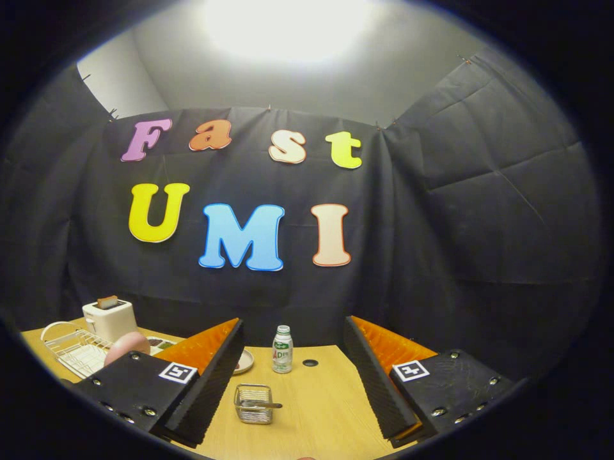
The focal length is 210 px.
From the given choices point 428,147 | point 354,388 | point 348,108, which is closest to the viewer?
point 354,388

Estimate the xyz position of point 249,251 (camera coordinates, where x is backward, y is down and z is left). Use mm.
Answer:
(-792, 95, 225)

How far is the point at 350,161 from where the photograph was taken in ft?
3.198

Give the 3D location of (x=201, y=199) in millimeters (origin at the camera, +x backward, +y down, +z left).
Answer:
(-785, -152, 437)

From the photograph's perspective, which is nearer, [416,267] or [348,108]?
[416,267]

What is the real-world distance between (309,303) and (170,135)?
1.140 metres

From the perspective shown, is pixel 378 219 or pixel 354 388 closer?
pixel 354 388

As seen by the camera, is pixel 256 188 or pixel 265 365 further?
pixel 256 188

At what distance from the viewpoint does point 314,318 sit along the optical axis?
78.4 cm

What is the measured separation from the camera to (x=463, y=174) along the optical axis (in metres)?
0.565

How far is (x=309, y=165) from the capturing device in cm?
92.7

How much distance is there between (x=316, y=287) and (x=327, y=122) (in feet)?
3.217

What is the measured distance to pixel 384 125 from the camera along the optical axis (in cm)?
110.9

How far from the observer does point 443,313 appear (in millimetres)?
568

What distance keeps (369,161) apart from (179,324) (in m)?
1.233

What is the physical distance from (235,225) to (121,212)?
0.570 m

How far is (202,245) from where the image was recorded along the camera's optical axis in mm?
752

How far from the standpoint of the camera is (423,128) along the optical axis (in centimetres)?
74.2

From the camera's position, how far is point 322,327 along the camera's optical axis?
78.1cm

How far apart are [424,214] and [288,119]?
33.75 inches

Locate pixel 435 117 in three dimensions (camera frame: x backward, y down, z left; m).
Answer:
(-0.660, -0.575, -0.568)

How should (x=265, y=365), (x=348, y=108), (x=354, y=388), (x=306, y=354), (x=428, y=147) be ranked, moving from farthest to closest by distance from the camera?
(x=348, y=108), (x=428, y=147), (x=306, y=354), (x=265, y=365), (x=354, y=388)

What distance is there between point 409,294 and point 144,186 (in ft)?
4.156
